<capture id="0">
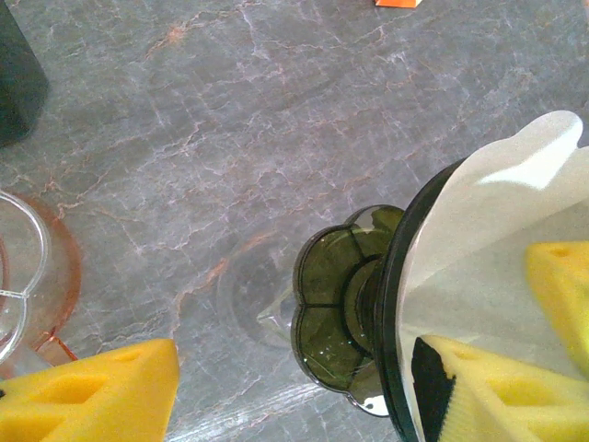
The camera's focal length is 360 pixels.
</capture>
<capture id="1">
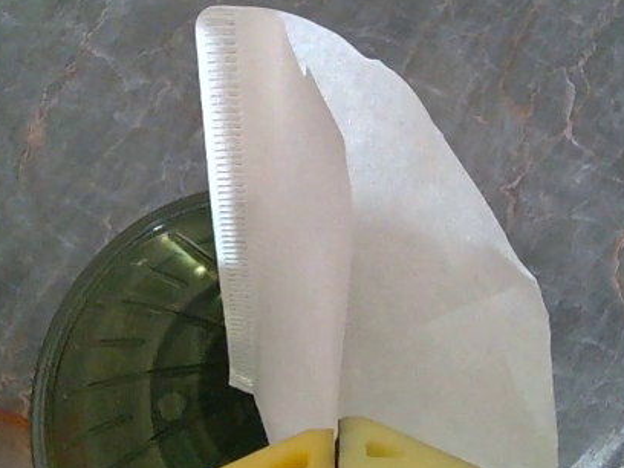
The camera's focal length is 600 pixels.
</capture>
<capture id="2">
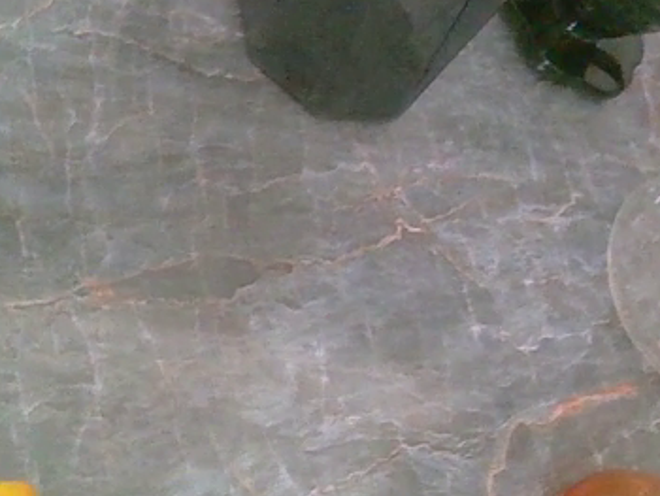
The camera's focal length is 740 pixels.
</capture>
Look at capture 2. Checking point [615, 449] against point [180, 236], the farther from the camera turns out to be point [615, 449].
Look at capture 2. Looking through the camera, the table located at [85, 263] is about 25.2 cm away.
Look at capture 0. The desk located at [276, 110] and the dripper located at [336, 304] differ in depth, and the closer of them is the dripper.
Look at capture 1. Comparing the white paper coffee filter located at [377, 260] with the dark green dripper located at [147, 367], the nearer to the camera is the white paper coffee filter.
